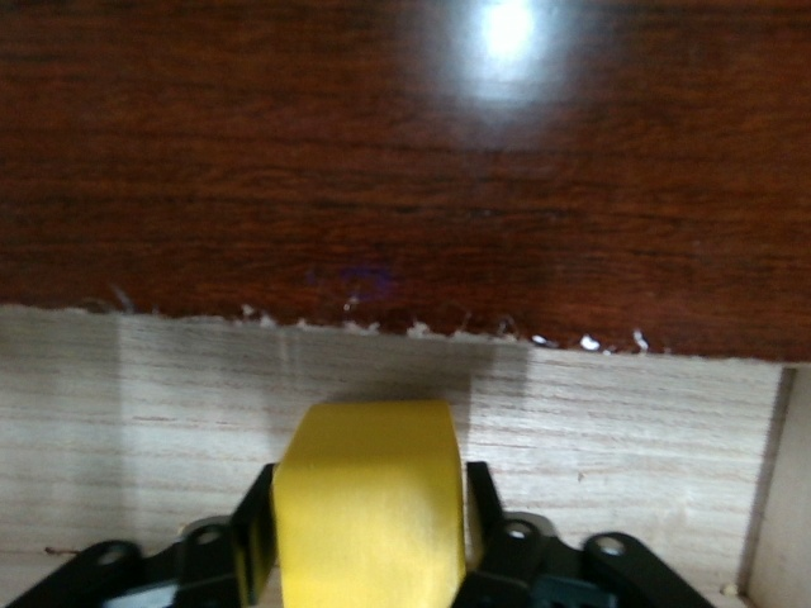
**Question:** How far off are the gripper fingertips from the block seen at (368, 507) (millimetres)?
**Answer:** approx 40mm

